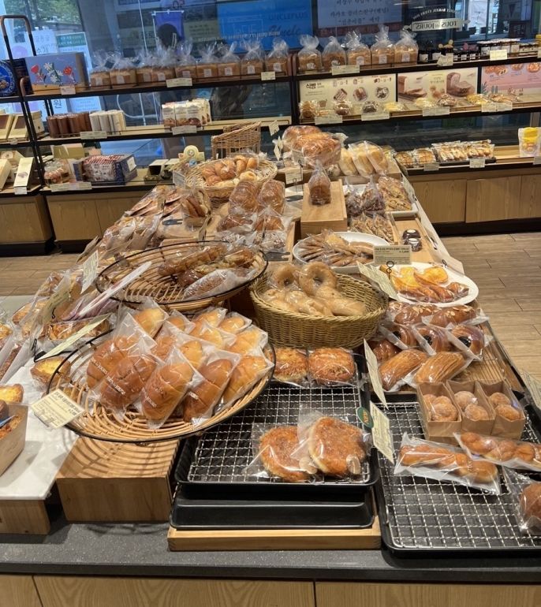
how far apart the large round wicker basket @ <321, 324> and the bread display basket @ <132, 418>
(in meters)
0.482

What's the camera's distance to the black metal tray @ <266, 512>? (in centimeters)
154.8

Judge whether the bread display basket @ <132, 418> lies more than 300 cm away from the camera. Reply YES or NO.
NO

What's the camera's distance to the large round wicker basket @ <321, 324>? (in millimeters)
1891

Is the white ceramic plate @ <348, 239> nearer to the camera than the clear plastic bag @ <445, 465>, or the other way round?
clear plastic bag

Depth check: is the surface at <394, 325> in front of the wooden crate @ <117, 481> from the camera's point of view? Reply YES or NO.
NO

